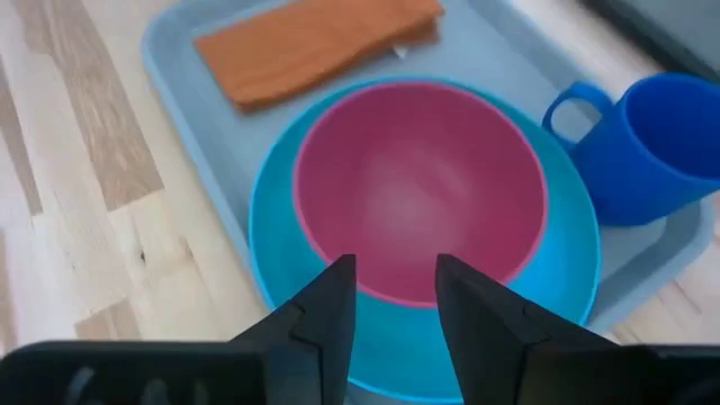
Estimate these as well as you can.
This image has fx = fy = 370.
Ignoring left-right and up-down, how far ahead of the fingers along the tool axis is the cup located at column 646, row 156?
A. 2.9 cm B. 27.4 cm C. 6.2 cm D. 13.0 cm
D
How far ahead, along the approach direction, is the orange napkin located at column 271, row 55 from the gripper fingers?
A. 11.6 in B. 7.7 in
A
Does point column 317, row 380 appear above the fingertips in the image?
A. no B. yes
A
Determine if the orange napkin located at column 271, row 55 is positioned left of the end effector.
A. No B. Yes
B
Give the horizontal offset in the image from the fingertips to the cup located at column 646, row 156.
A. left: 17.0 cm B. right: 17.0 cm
B
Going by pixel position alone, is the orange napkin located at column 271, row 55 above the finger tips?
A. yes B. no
A
